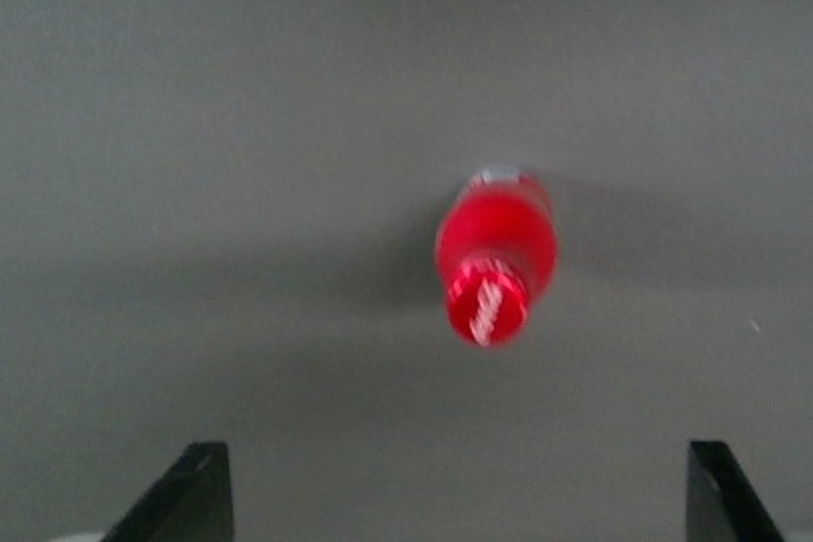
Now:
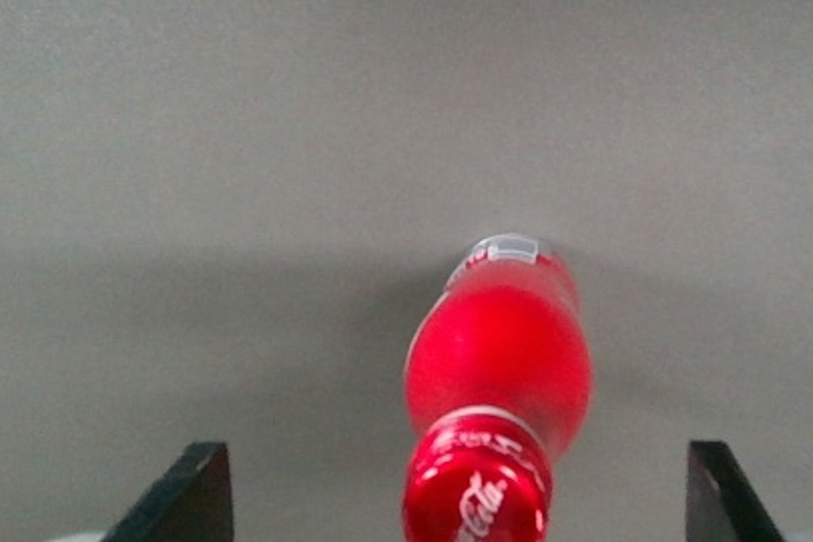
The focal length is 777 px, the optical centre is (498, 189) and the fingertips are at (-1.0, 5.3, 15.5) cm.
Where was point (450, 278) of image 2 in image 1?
[456, 200]
